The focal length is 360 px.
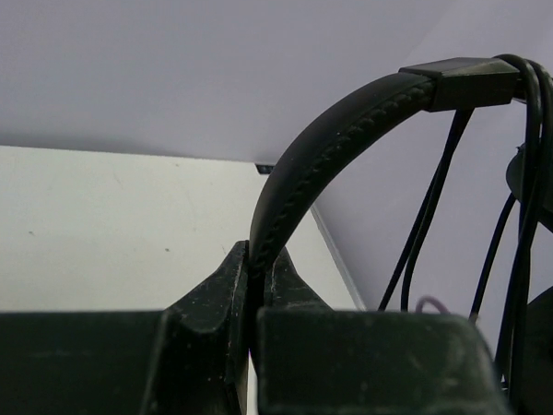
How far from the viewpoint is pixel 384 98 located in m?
0.095

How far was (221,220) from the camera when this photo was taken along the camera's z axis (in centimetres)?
74.5

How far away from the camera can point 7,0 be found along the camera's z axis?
0.433 metres

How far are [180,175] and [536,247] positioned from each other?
671mm

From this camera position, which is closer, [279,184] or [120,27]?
[279,184]

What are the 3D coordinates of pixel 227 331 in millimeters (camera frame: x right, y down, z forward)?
(-9, 24, 69)

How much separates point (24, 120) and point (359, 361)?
2.290 feet

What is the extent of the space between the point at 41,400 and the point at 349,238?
90.1 centimetres

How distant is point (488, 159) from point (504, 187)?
5.9cm

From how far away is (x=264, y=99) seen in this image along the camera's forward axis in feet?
2.380

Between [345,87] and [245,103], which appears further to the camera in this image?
[345,87]

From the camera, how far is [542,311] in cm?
15.8

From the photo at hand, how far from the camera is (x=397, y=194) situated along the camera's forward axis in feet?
2.639

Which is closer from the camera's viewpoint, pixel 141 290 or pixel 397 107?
pixel 397 107

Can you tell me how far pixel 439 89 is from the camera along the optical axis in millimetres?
95

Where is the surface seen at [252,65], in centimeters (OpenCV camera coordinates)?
(-4.3, -25.2, 64.5)

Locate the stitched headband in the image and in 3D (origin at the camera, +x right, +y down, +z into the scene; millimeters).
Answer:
(329, 124), at (15, -23, 101)

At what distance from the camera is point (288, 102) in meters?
0.758
